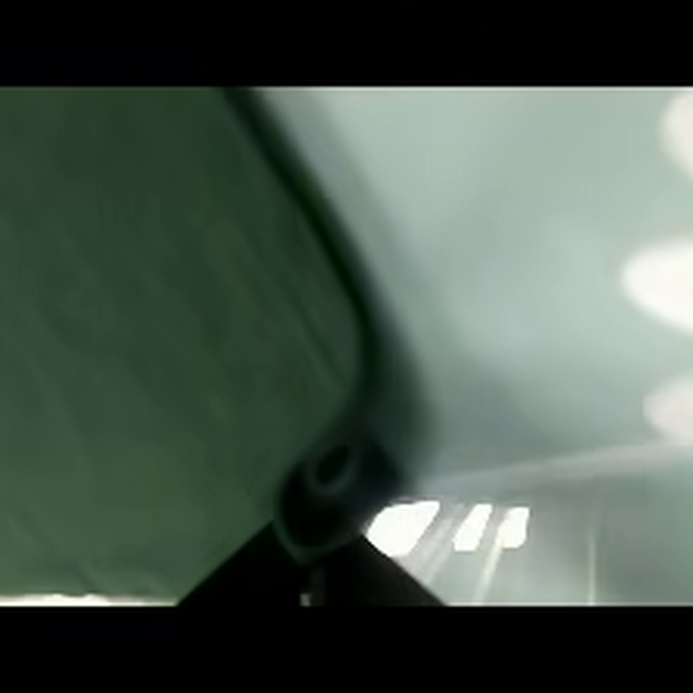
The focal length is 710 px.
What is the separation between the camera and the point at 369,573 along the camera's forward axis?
0.474 ft
